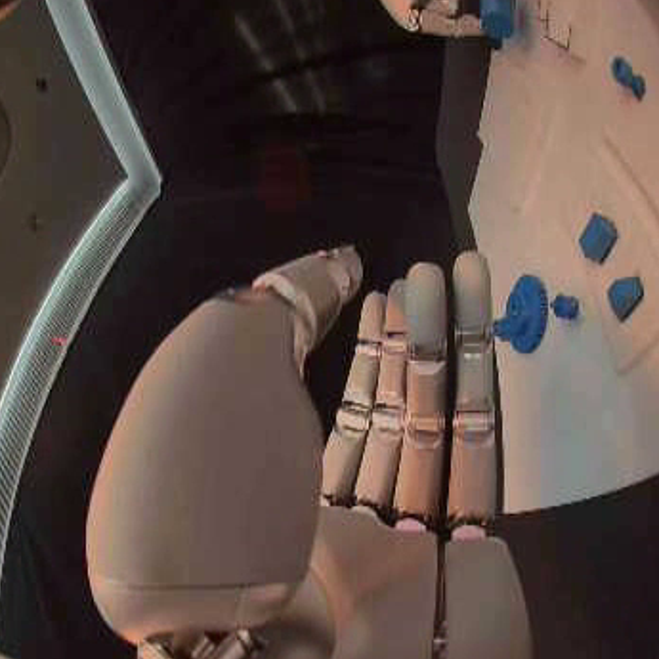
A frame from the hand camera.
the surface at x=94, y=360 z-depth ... 88.1 centimeters
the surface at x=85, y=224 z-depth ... 100.6 centimeters
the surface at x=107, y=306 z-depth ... 99.6 centimeters
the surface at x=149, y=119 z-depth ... 120.6 centimeters
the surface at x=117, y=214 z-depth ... 115.0 centimeters
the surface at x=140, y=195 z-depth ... 126.5 centimeters
